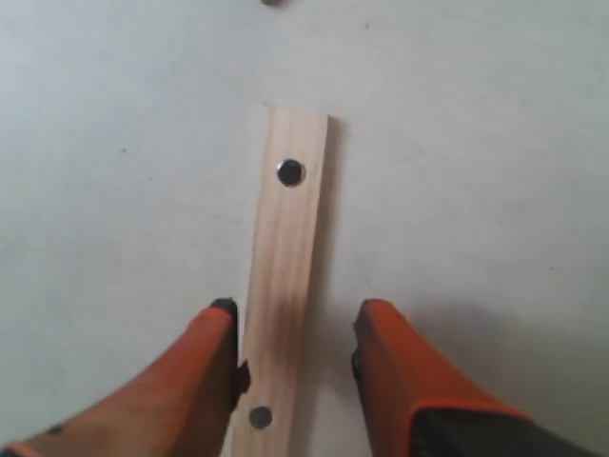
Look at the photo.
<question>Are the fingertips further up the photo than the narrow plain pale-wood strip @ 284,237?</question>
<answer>no</answer>
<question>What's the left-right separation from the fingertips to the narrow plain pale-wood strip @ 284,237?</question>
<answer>0.005 m to the left</answer>
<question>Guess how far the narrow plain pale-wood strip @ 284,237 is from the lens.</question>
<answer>0.130 m</answer>
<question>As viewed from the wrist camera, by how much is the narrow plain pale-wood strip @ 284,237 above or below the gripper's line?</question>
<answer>0.019 m up</answer>
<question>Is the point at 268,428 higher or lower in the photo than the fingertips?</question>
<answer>lower</answer>
